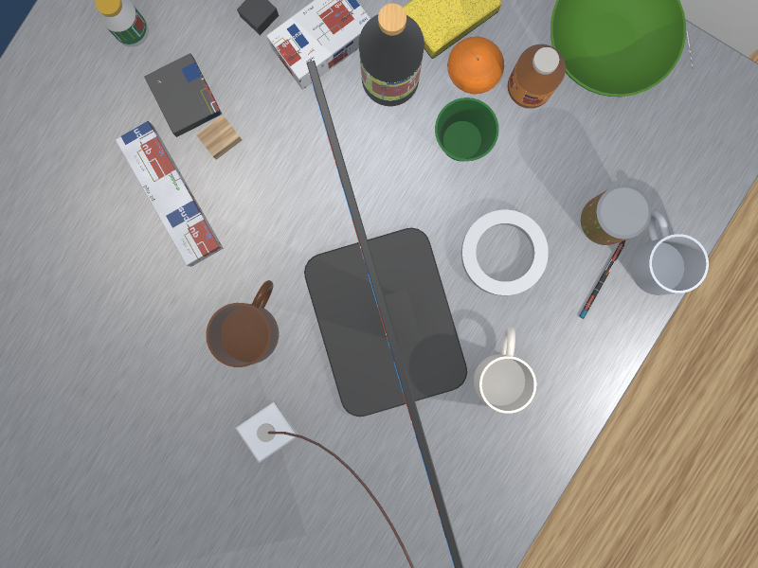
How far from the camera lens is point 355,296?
1498 mm

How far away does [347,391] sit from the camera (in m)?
1.494

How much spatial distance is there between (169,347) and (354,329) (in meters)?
0.245

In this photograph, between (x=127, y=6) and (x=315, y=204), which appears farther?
(x=315, y=204)

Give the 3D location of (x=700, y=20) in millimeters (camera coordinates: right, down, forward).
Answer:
(614, -503, 2195)

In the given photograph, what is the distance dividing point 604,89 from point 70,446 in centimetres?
83.6

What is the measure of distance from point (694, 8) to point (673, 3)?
2.404 feet

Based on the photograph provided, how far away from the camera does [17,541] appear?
1.499 meters

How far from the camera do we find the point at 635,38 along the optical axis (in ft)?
4.969

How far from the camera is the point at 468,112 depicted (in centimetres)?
147.5

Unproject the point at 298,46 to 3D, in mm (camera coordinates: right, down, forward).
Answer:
(-101, -299, 1450)

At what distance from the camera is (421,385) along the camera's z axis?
1.494 m

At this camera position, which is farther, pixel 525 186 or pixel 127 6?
pixel 525 186

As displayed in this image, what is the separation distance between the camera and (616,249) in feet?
4.937

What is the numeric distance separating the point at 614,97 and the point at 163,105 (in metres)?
0.590

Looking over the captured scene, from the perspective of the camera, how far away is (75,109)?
1518 millimetres
